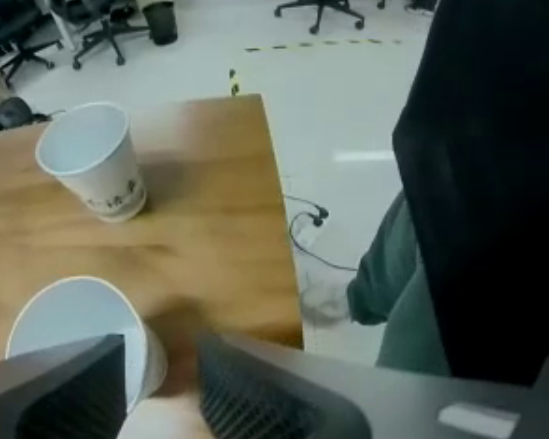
- I'd like the distance from the camera to point <365, 28>.
A: 1.36 m B: 2.69 m C: 1.91 m D: 3.79 m
- C
- What is the depth value of point <400, 155>?
A: 0.21 m B: 0.35 m
- A
- Which is nearest the camera out of point <195, 146> and point <305, 169>?
A: point <195, 146> B: point <305, 169>
- A
- Give me the range from the camera to point <183, 240>.
A: 0.46 m B: 0.32 m C: 0.22 m
- C
- Report the depth value at point <370, 109>.
A: 1.46 m B: 3.09 m
- A
- I'd like the distance from the camera to point <396, 77>.
A: 7.55 m B: 0.76 m C: 3.51 m D: 1.63 m
- D
